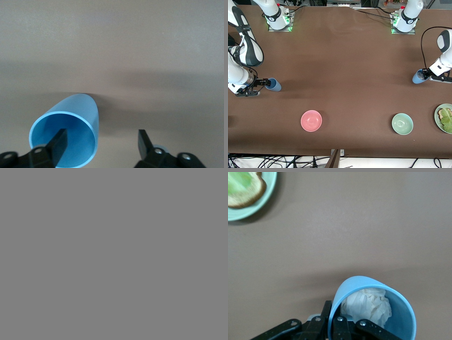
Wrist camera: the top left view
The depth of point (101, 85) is 25 cm.
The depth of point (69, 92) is 25 cm.
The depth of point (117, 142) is 28 cm.
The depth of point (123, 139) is 27 cm.
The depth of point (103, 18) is 22 cm.
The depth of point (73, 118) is 26 cm.
